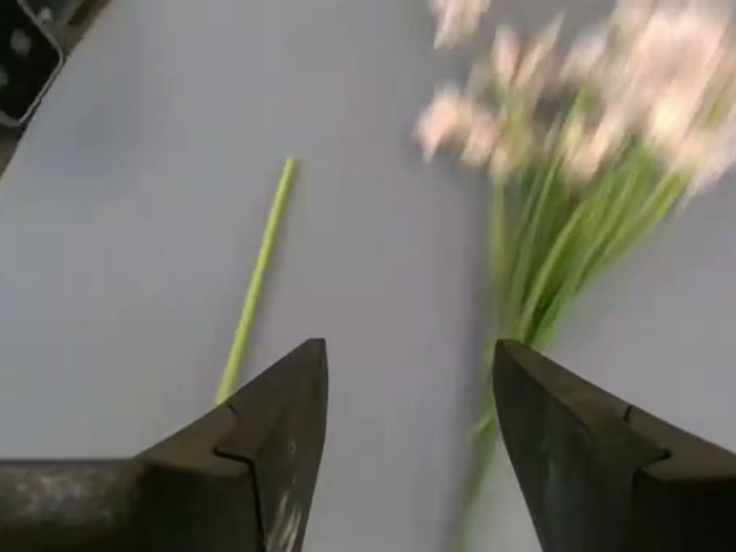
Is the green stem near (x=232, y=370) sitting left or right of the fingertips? left
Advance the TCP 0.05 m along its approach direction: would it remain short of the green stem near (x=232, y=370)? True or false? true
